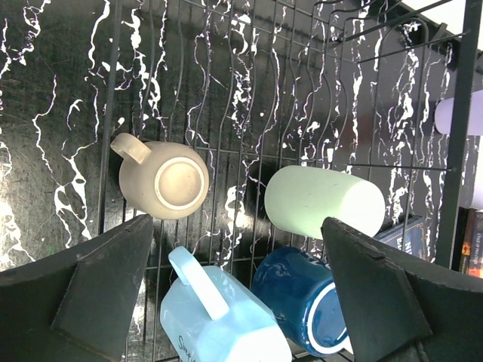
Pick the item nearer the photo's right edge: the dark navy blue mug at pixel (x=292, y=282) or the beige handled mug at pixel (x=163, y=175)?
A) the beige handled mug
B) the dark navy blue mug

B)

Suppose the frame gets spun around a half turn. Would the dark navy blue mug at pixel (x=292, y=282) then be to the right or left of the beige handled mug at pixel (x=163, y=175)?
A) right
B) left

B)

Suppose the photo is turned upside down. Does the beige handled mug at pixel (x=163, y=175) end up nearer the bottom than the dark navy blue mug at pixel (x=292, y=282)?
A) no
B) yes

B)

